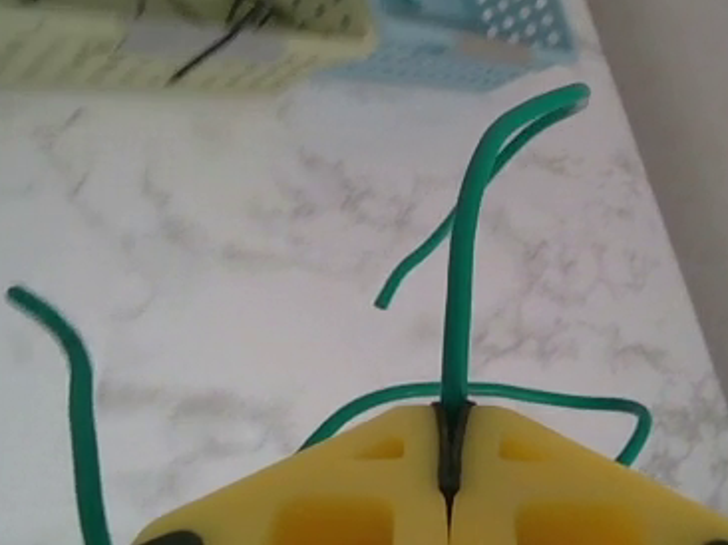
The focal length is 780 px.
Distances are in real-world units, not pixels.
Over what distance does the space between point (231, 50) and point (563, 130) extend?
38.7cm

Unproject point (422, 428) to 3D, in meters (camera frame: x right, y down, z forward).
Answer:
(0.007, 0.017, 0.086)

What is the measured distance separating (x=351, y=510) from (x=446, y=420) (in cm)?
1.8

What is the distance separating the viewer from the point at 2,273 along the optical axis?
340 millimetres

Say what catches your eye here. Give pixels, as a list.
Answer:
- green cable (458, 255)

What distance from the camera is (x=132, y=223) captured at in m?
0.383

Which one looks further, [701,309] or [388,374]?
[701,309]

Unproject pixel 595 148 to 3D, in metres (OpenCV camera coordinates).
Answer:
(0.210, -0.112, 0.680)

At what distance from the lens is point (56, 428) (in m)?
0.338

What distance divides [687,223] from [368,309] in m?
0.463

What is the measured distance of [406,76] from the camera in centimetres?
51.1

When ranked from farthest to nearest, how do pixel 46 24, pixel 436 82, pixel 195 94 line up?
1. pixel 436 82
2. pixel 195 94
3. pixel 46 24

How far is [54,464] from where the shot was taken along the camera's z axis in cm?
33.4

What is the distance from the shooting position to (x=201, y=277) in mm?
398

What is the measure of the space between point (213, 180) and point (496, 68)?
21.8 centimetres

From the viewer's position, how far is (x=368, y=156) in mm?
495

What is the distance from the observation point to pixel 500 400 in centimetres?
51.1

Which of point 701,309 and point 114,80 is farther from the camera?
point 701,309
